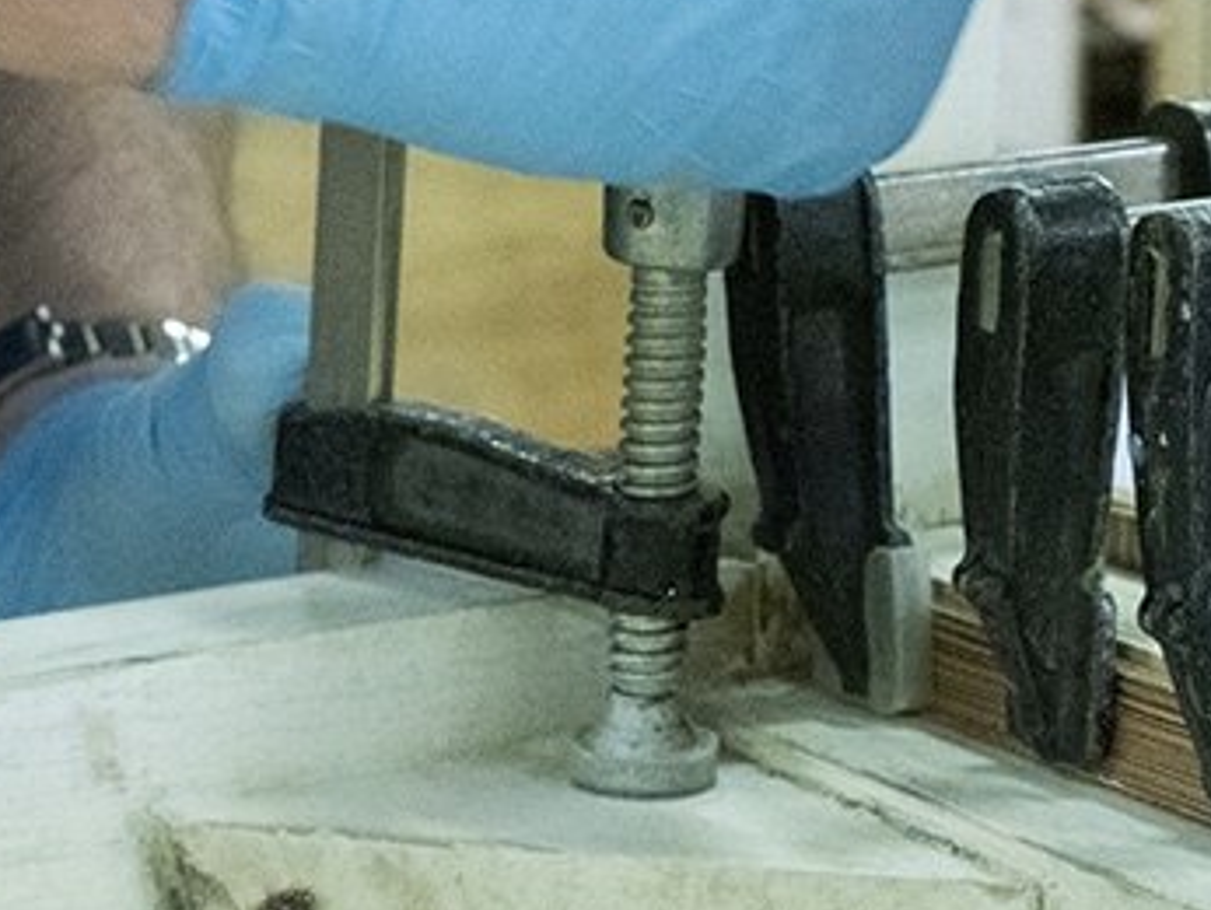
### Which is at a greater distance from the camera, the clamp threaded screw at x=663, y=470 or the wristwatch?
the wristwatch

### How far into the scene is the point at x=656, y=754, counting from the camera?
60.1 cm

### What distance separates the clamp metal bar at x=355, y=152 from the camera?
63.0 cm

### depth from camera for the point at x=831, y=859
57.9 cm

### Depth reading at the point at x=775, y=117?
60.2 cm

